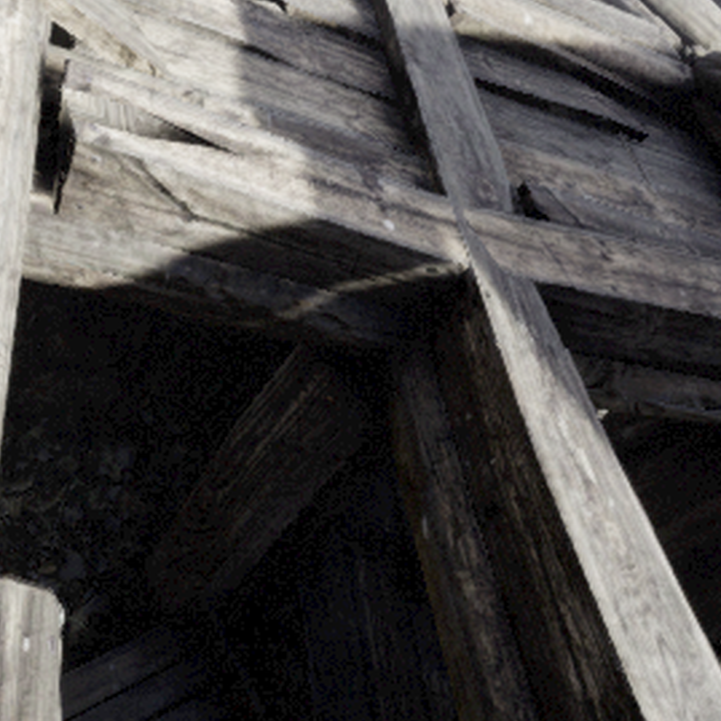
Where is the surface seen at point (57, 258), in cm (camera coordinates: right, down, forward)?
(-111, -38, 300)

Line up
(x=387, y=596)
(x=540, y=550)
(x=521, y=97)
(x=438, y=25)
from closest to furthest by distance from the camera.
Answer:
(x=540, y=550) → (x=438, y=25) → (x=521, y=97) → (x=387, y=596)

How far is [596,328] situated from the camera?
3.90 meters

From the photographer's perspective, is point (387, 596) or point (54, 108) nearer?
point (54, 108)

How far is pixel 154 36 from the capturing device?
3.46 meters

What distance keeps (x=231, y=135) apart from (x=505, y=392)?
133 centimetres

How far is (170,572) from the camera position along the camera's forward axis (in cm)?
557

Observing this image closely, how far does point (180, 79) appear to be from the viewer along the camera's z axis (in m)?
3.39

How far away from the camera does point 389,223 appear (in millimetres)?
3236

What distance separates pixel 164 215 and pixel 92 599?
160 inches

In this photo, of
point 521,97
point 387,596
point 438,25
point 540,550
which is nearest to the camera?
point 540,550

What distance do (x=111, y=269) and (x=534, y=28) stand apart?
3.22 m

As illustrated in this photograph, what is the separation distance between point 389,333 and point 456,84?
1.37m

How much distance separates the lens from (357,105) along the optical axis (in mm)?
3941

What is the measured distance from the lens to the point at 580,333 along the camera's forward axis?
3.92 meters

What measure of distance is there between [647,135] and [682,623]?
3.37 meters

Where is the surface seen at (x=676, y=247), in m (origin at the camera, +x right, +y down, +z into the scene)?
(1.55, -0.58, 4.43)

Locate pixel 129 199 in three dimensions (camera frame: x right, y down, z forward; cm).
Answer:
(-81, -57, 289)

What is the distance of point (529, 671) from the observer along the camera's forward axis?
9.18 ft

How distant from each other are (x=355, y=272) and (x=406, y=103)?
114cm

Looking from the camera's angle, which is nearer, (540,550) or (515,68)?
(540,550)

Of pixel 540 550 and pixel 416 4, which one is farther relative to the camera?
pixel 416 4

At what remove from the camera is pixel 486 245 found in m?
3.49
